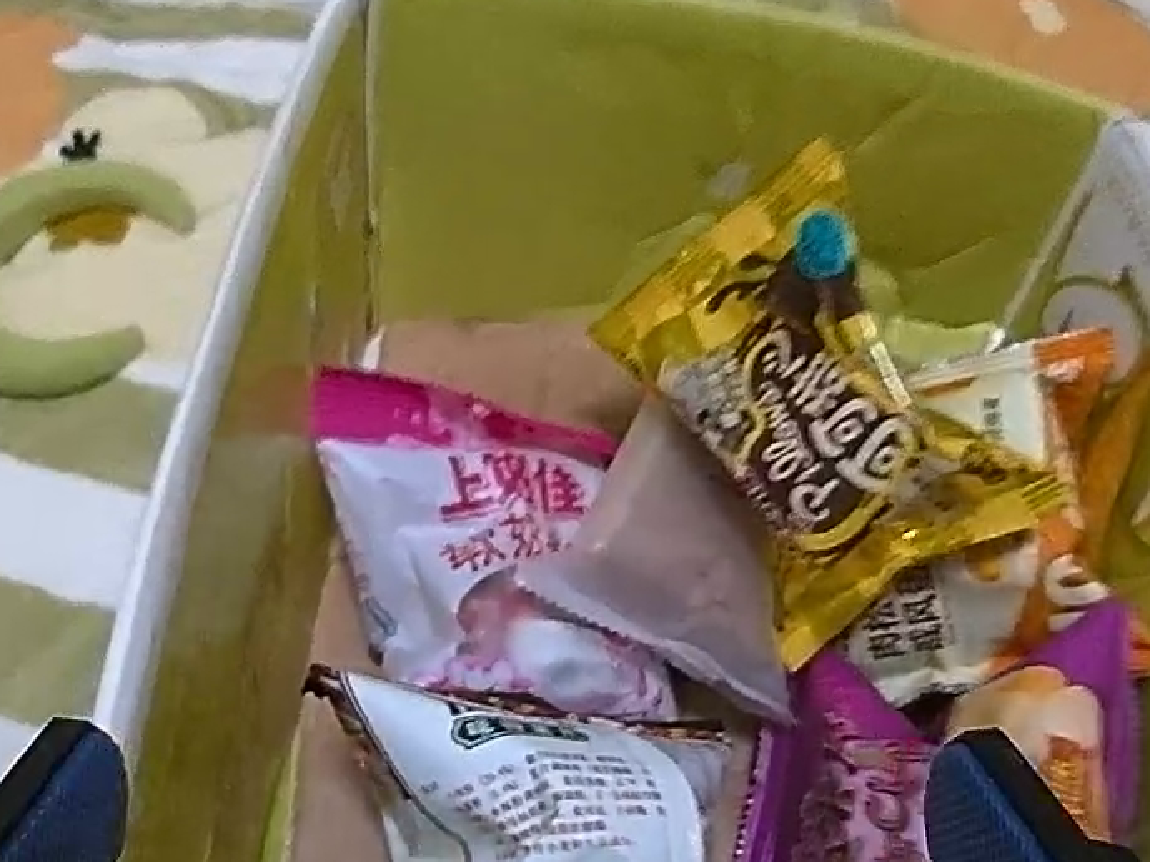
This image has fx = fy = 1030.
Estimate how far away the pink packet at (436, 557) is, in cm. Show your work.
Physical size ~ 6.1 cm
Opposite edges: (354, 577), (582, 523)
Apparent size = sqrt((582 - 354)**2 + (577 - 523)**2) = 234 px
Distance = focal length * physical size / apparent size = 1030 * 6.1 / 234 = 26.9 cm
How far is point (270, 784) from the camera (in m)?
0.243
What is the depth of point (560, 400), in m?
0.330
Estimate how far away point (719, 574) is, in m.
0.265
